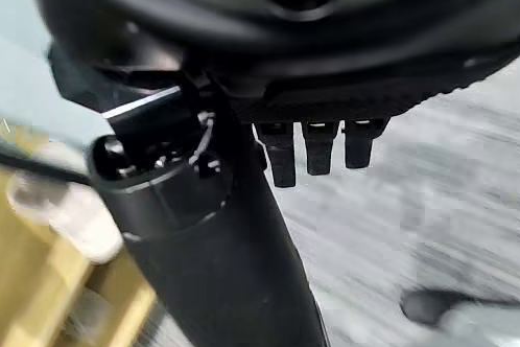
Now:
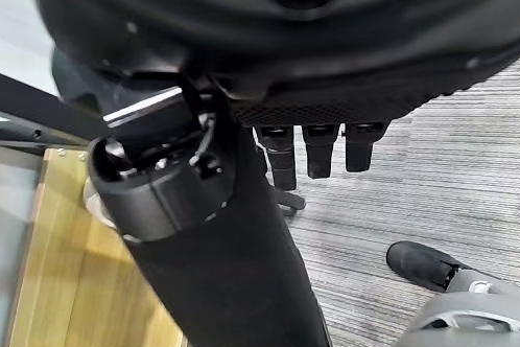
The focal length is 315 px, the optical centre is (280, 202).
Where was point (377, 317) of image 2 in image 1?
hidden
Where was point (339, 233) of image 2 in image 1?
hidden
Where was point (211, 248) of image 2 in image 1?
on the gripper
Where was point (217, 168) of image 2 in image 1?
on the gripper
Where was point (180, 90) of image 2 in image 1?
on the gripper
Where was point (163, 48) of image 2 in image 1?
on the gripper
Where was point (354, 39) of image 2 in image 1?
on the gripper
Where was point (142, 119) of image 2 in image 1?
on the gripper
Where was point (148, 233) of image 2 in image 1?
on the gripper
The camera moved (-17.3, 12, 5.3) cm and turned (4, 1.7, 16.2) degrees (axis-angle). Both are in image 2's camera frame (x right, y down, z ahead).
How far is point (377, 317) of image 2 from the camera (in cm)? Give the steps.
Match in image 1: hidden, so can't triangulate
Depth by eye: about 57.3 cm
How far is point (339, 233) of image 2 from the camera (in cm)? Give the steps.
Match in image 1: hidden, so can't triangulate
Depth by eye: about 61.8 cm
